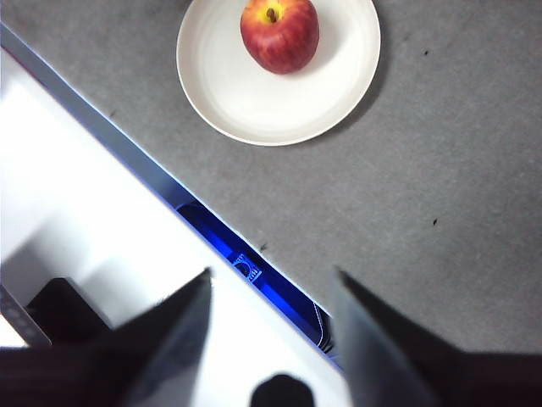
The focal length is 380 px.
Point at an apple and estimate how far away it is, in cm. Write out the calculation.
Position in the image: (279, 29)
Endpoints: (242, 37), (318, 37)
Apparent span = 318 - 242 = 76 px
Real span ~ 6.9 cm
Depth = focal length * real span / apparent span = 380 * 6.9 / 76 = 34.5 cm
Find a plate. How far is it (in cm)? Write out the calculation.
Position in the image: (257, 106)
Endpoints: (179, 72), (373, 72)
Apparent span = 373 - 179 = 194 px
Real span ~ 19.3 cm
Depth = focal length * real span / apparent span = 380 * 19.3 / 194 = 37.8 cm
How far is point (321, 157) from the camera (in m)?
0.38
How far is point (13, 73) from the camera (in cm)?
44.1
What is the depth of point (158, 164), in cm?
39.9
